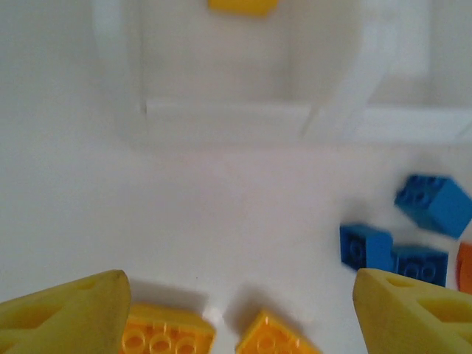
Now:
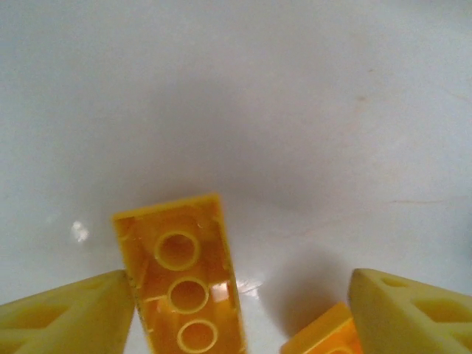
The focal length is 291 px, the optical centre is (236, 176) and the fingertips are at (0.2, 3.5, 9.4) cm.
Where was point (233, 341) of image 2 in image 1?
[206, 352]
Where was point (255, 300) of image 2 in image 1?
[222, 323]
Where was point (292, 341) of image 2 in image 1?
[241, 338]
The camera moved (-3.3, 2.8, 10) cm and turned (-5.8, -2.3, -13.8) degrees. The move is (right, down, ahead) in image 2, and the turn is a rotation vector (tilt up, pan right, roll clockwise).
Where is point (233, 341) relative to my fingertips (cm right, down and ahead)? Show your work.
Same point in image 1: (206, 352)
Lens distortion: small
Without the rotation = (206, 352) rotated by (5.8, 2.3, 13.8) degrees = (184, 303)
Disparity in x = 184 − 233 = -49 px
Pixels from centre = 184 − 236 = -52 px
Depth = (focal length × move right − pixels from centre × move ahead) / disparity = (291 × (-3.3) − (-52) × 10) / (-49) = (-960.3 − (-520)) / (-49) = -440.3 / (-49) = 9.0 cm
Right of the camera = (x − centre x) × depth / focal length = (233 − 236) × 9.0 / 291 = -0.1 cm
Down from the camera = (y − centre y) × depth / focal length = (341 − 176) × 9.0 / 291 = 5.1 cm
Offset = (right, down, depth) − fingertips = (-0.1, 5.1, 9.0) − (0.2, 3.5, 9.4) = (-0.3, 1.6, -0.4) cm
Is that point where the fingertips would close? maybe
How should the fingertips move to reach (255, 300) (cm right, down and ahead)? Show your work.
Same point in image 1: (222, 323)
Lens distortion: small
Without the rotation = (222, 323) rotated by (5.8, 2.3, 13.8) degrees = (204, 282)
Disparity in x = 204 − 255 = -51 px
Pixels from centre = 204 − 236 = -32 px
Depth = (focal length × move right − pixels from centre × move ahead) / disparity = (291 × (-3.3) − (-32) × 10) / (-51) = (-960.3 − (-320)) / (-51) = -640.3 / (-51) = 12.6 cm
Right of the camera = (x − centre x) × depth / focal length = (255 − 236) × 12.6 / 291 = 0.8 cm
Down from the camera = (y − centre y) × depth / focal length = (300 − 176) × 12.6 / 291 = 5.4 cm
Offset = (right, down, depth) − fingertips = (0.8, 5.4, 12.6) − (0.2, 3.5, 9.4) = (0.6, 1.9, 3.2) cm
Is that point where the fingertips would close? no
